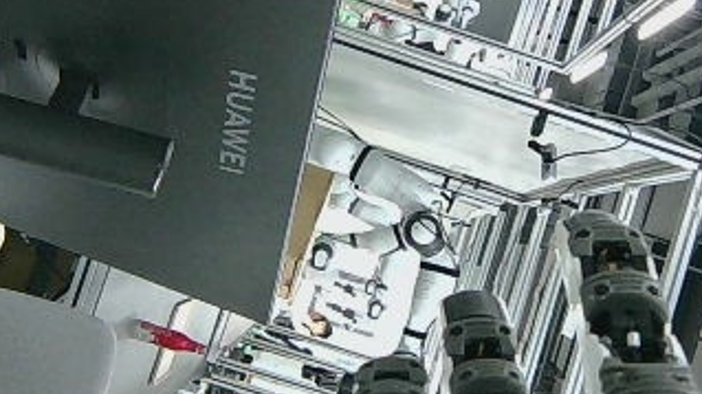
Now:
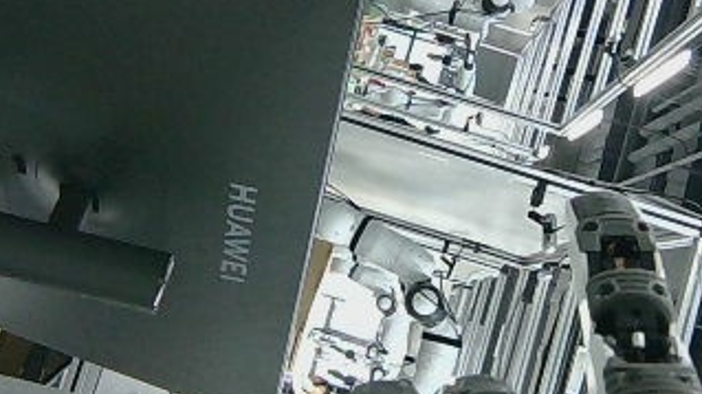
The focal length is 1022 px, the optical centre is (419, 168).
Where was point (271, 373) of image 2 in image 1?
[269, 269]
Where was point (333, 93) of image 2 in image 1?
out of view
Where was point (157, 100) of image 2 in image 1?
out of view
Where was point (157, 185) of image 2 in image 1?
[156, 72]
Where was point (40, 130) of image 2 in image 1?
[40, 14]
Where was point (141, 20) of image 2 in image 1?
out of view
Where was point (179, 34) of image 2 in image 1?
out of view
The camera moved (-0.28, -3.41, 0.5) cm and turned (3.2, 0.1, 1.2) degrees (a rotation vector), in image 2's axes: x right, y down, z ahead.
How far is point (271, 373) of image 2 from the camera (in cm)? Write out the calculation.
Same point in image 1: (269, 269)
Lens distortion: small
Without the rotation = (269, 269) rotated by (-3.2, -0.1, -1.2) degrees = (269, 330)
Shift in y = 330 - 373 = -43 px
Pixels from centre = 330 - 168 = 162 px
Depth = (focal length × move down - pixels from centre × move ahead) / shift = (1022 × (-3.41) - 162 × 0.5) / (-43) = (-3485.02 - 81) / (-43) = -3566.02 / (-43) = 82.9 cm
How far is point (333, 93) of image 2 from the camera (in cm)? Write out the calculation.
Same point in image 1: out of view, so can't triangulate
Depth ≈ 59.3 cm
